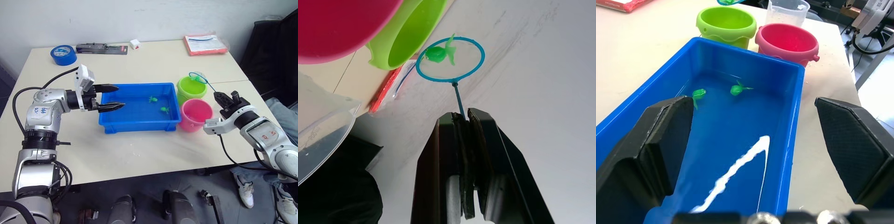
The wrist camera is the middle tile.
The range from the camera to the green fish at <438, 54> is 190 millimeters.
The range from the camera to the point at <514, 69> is 654 millimeters.
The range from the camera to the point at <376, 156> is 900 millimeters.
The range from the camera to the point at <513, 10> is 613 millimeters.
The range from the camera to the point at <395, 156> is 891 millimeters.
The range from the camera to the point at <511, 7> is 611 millimeters.
